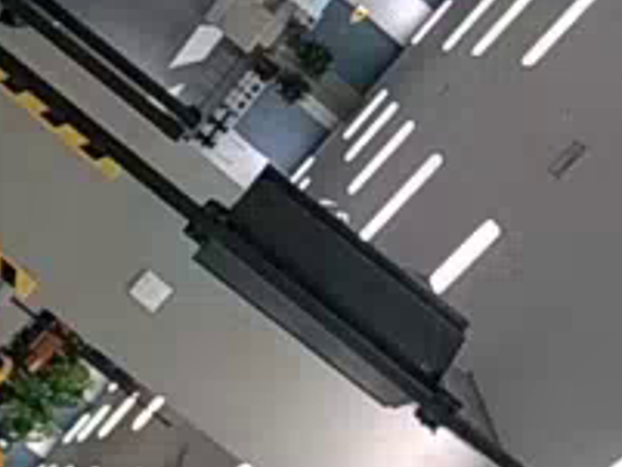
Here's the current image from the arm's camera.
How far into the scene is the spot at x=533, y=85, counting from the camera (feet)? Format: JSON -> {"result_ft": 19.1}
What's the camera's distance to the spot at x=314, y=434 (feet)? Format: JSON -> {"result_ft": 8.5}
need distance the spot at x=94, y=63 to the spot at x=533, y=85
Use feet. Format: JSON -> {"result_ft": 14.6}
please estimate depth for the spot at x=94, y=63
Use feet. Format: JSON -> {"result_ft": 7.5}
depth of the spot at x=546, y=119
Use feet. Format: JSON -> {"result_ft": 16.6}
